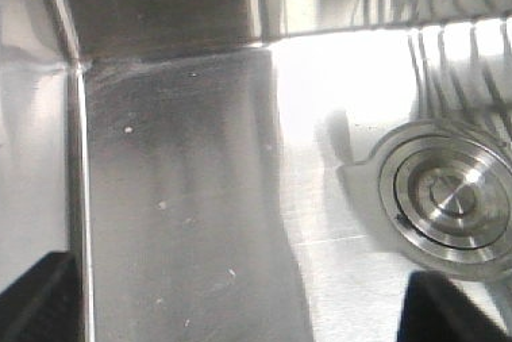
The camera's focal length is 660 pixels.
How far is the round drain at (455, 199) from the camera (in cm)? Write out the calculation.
Real size ≈ 12.9 cm
Endpoints: (420, 123), (491, 278)
Apparent size = √((491 - 420)² + (278 - 123)²) = 170 px
Distance from the camera = focal length × real size / apparent size = 660 × 12.9 / 170 = 50.1 cm
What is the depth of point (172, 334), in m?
0.436
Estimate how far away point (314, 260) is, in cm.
46.9
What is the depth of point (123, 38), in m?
0.536
